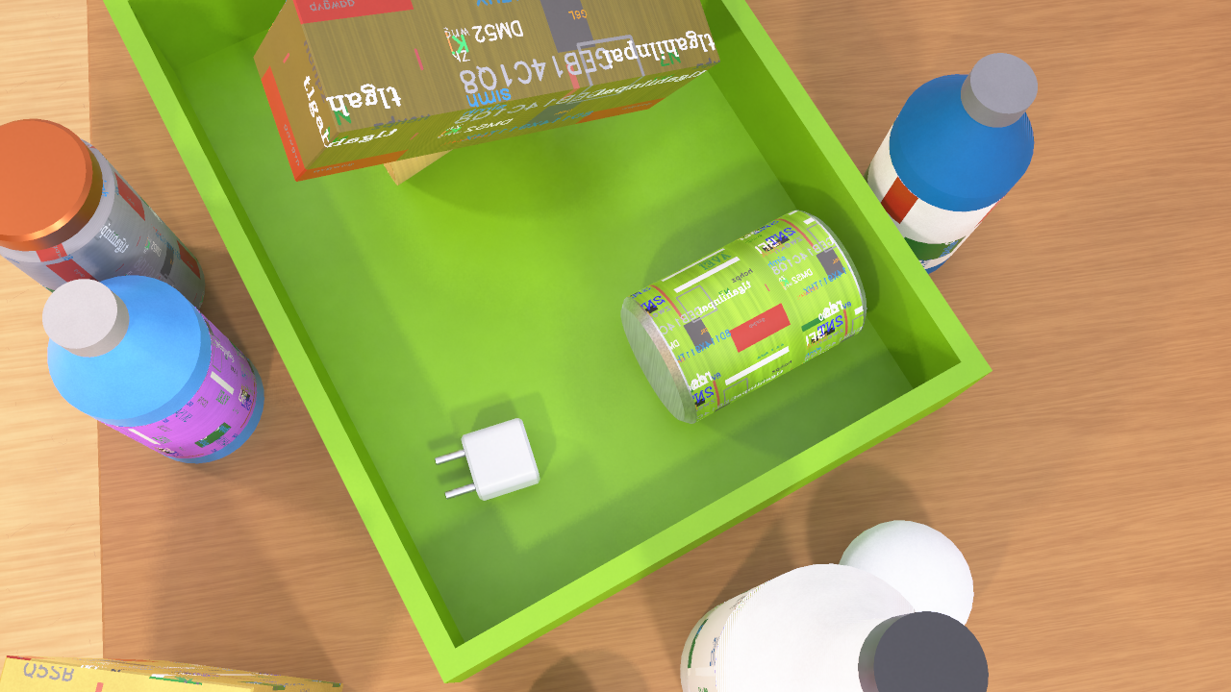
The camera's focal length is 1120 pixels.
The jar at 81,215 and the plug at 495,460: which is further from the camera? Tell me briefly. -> The plug is further away.
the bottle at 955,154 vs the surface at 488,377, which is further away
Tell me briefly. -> The surface at 488,377, by depth.
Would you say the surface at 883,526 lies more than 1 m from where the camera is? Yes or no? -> No.
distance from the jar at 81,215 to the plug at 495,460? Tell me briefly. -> Somewhere around 0.224 m.
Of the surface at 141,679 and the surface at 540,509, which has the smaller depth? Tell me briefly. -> Should be the surface at 141,679.
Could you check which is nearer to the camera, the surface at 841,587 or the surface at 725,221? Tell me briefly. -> The surface at 841,587 sits closer.
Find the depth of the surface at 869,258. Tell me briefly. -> Its depth is about 0.592 m.
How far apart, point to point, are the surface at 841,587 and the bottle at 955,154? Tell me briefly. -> About 0.233 m, straight-line.
